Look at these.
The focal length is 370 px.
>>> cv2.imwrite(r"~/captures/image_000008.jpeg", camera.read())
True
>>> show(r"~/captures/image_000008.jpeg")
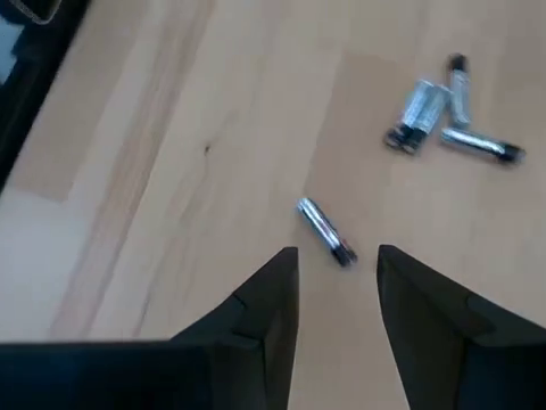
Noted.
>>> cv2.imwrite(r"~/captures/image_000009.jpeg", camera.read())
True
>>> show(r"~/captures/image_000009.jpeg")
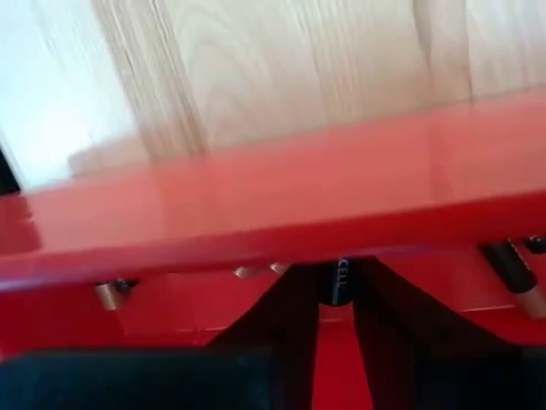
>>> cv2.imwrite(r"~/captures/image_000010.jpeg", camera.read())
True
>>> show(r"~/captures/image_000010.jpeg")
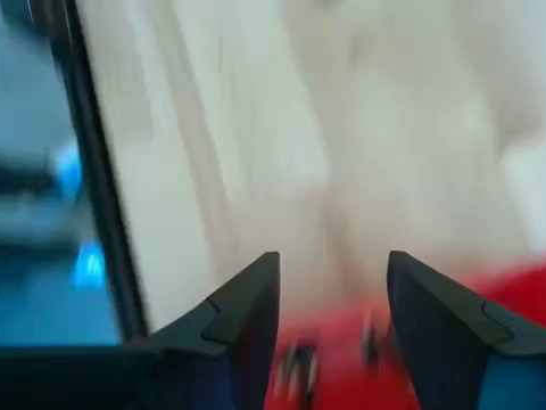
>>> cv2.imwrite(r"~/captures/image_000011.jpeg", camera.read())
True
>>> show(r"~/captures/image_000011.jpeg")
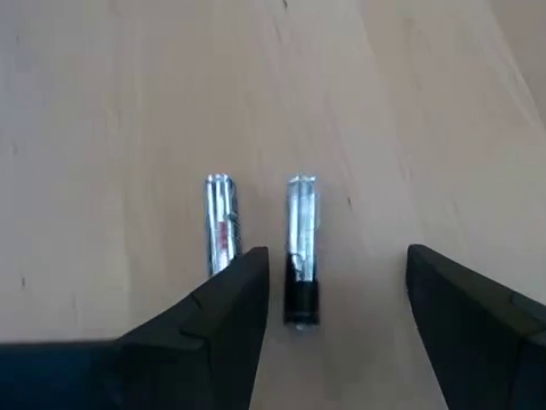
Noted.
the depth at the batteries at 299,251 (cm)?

From where the picture was taken, the batteries at 299,251 are about 10.4 cm away.

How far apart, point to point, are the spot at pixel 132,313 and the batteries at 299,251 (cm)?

Going straight from the spot at pixel 132,313 to the batteries at 299,251 covers 5.1 cm.

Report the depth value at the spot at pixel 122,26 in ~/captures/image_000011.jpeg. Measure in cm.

By my estimate, the spot at pixel 122,26 in ~/captures/image_000011.jpeg is 13.9 cm from the camera.

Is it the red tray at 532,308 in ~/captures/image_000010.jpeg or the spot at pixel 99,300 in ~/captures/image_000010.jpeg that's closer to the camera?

Of the red tray at 532,308 in ~/captures/image_000010.jpeg and the spot at pixel 99,300 in ~/captures/image_000010.jpeg, nearest the camera position is the red tray at 532,308 in ~/captures/image_000010.jpeg.

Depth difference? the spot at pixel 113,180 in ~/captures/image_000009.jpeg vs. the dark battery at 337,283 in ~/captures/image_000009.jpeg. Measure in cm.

Subtracting the depth of the dark battery at 337,283 in ~/captures/image_000009.jpeg from that of the spot at pixel 113,180 in ~/captures/image_000009.jpeg gives 4.6 cm.

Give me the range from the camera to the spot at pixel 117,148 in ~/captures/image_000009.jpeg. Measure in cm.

Along the camera's viewing axis, the spot at pixel 117,148 in ~/captures/image_000009.jpeg is 14.5 cm out.

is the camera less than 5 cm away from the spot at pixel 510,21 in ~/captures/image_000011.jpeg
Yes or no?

no

